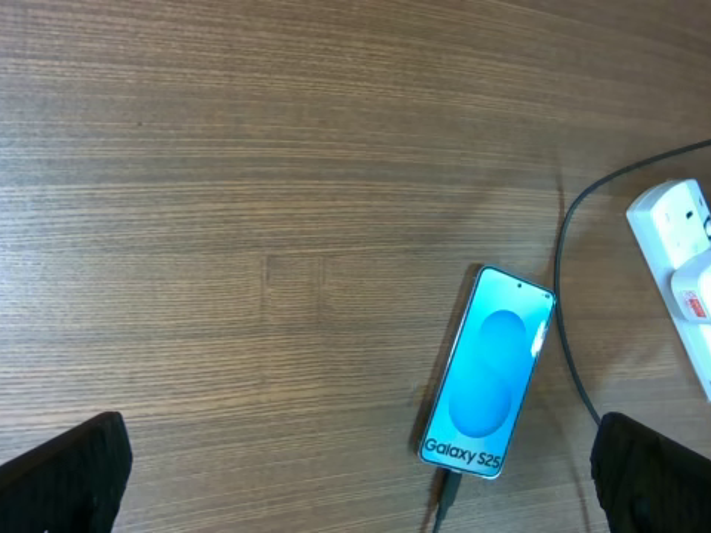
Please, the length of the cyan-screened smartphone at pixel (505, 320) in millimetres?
145 millimetres.
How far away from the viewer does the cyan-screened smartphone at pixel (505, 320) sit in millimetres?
351 millimetres.
